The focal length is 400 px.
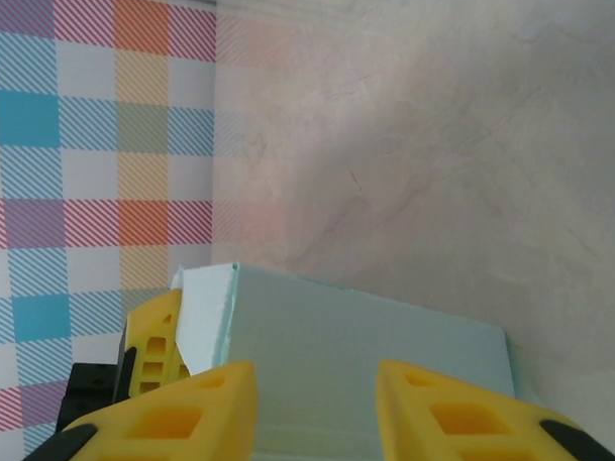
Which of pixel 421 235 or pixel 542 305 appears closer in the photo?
pixel 542 305

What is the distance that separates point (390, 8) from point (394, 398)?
0.653 ft

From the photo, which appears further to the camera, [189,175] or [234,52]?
[189,175]

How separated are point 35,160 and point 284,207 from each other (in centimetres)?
53.5

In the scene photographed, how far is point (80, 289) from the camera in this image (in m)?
0.727

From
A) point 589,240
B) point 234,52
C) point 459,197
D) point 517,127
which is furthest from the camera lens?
point 234,52

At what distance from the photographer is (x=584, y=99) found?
11.6cm

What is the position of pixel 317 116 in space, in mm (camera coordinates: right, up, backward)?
(7, 84, -292)

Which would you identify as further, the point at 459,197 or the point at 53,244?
the point at 53,244

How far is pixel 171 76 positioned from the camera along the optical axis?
71.7 centimetres

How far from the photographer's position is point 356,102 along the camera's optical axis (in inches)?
9.37

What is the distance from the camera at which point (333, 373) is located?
108mm

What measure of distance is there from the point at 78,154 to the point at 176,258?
25.3cm

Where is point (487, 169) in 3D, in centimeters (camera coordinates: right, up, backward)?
(6.8, 2.3, -14.9)

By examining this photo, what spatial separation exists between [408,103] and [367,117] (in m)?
0.039

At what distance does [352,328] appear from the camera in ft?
0.380

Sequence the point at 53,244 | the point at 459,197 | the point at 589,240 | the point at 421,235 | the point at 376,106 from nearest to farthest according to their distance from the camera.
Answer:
the point at 589,240, the point at 459,197, the point at 421,235, the point at 376,106, the point at 53,244

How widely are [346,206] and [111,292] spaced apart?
649 millimetres

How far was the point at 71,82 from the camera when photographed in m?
0.658

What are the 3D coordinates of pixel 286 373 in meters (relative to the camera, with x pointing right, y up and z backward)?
(-0.005, -0.037, -0.103)

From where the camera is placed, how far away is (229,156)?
22.64 inches

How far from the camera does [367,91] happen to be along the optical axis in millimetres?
228

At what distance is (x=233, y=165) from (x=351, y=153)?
0.338 metres
